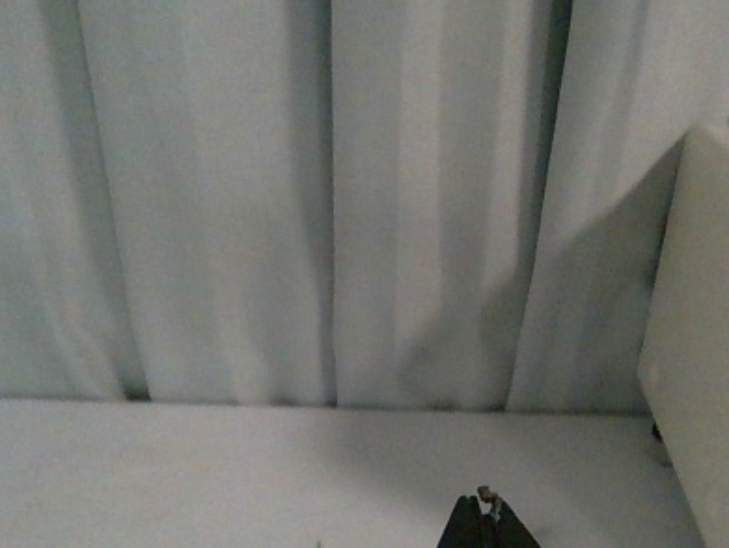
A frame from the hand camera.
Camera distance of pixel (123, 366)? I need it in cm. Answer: 53.7 cm
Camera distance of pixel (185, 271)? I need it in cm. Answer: 48.6 cm
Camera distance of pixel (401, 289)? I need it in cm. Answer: 48.3 cm
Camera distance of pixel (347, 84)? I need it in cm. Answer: 41.8 cm
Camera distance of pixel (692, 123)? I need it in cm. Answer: 42.3 cm
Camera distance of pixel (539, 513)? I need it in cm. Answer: 43.0 cm
